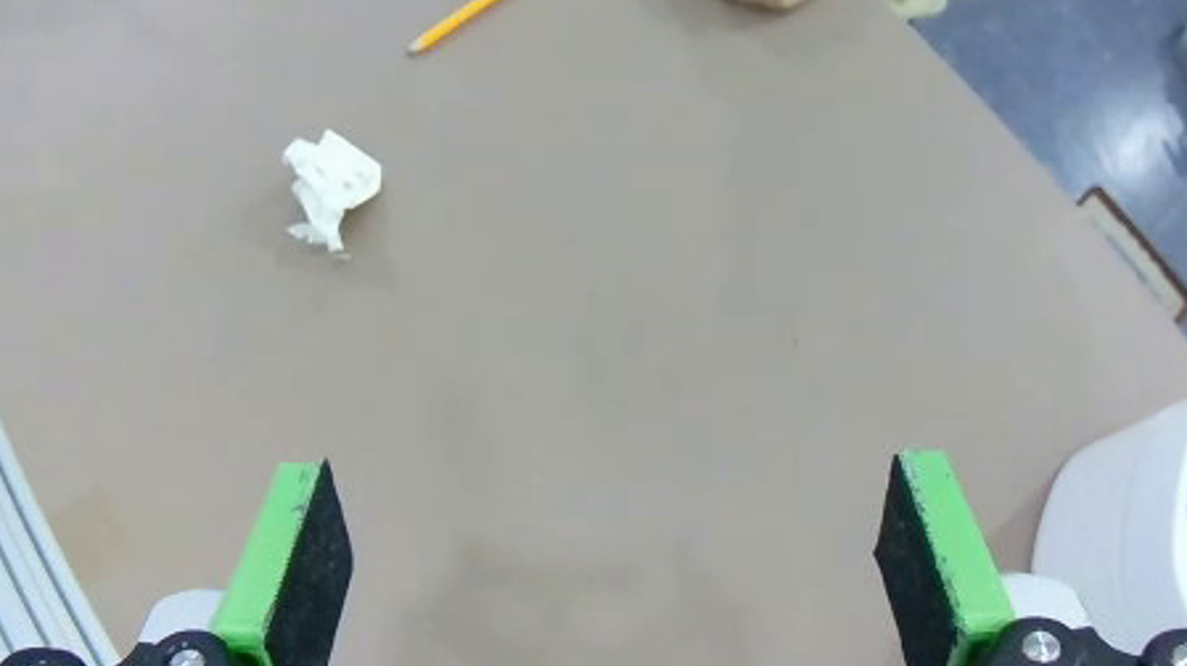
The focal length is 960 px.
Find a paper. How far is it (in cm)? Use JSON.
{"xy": [339, 175], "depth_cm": 48.9}
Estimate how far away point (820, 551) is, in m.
0.461
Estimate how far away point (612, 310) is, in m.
0.505
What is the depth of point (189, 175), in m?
0.513
